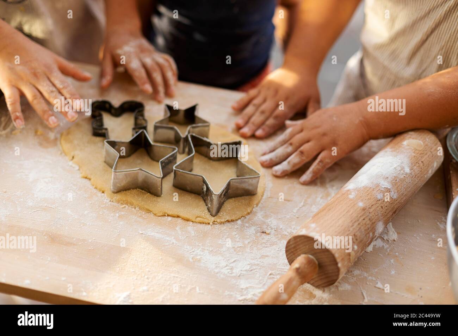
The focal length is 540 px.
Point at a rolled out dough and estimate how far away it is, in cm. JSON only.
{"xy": [143, 200], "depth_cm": 65.4}
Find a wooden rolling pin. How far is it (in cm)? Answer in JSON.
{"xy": [357, 214], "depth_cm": 57.8}
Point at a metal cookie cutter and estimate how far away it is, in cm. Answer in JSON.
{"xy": [201, 183], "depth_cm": 65.3}
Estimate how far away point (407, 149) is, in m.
0.67
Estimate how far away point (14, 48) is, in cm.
72.2
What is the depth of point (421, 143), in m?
0.68
